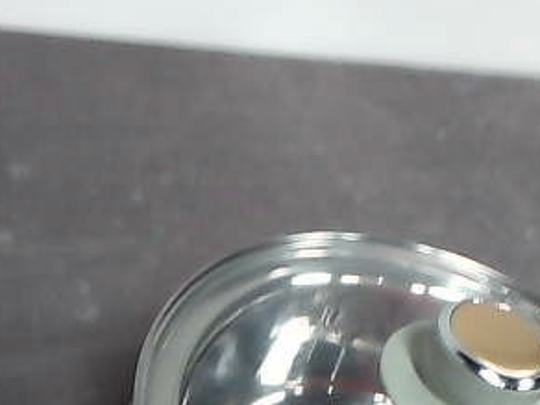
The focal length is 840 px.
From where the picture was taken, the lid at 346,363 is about 15.9in away.
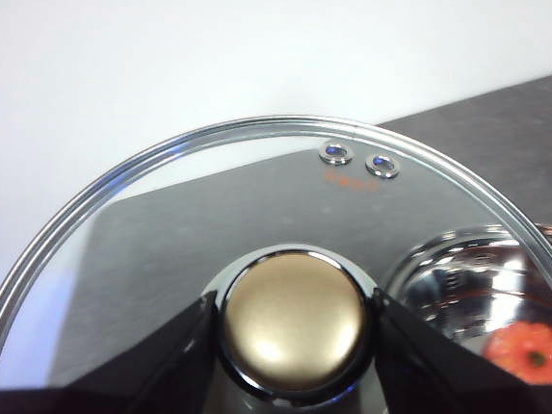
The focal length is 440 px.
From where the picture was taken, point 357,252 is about 25.0in away.
